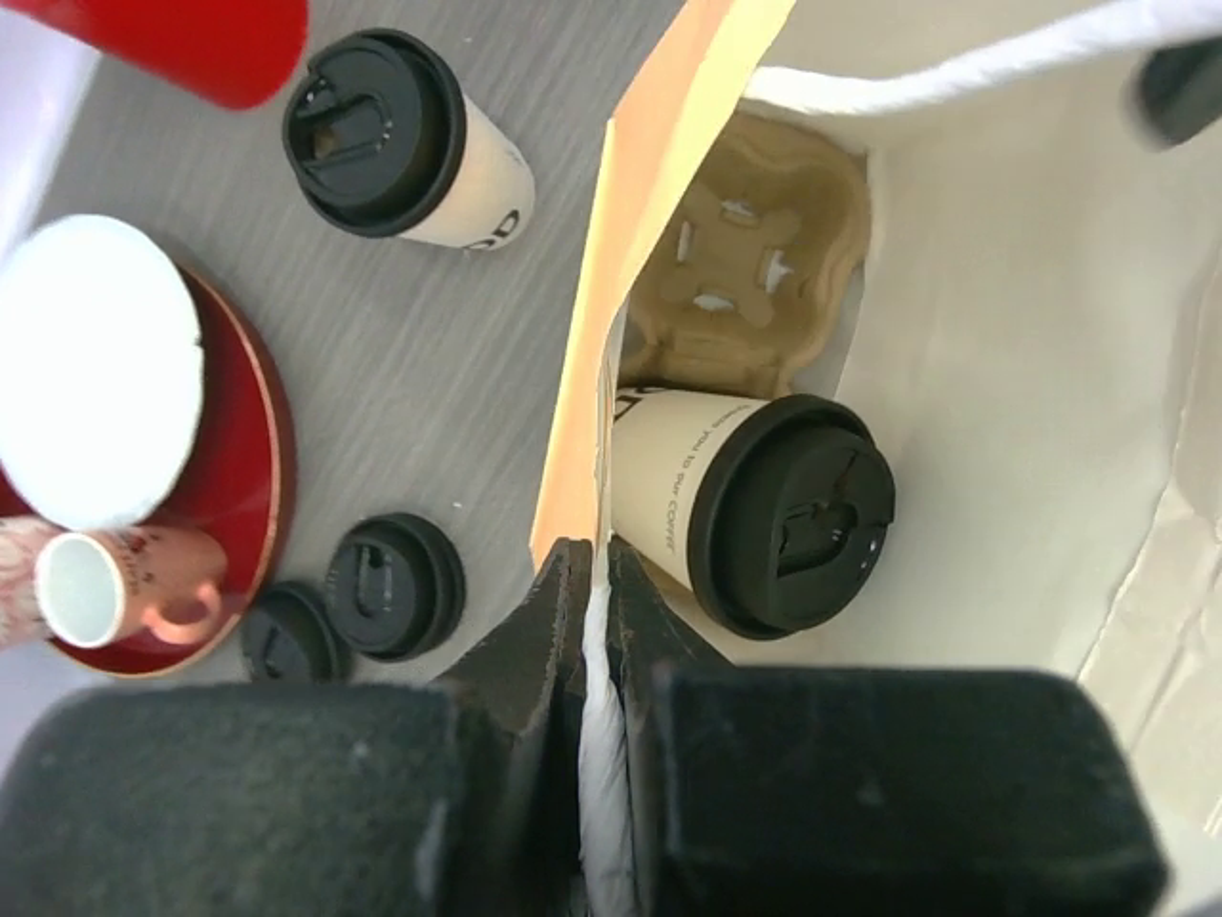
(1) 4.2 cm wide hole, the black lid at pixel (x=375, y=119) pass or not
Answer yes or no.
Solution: no
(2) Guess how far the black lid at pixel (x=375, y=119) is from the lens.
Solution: I'd say 32.1 cm.
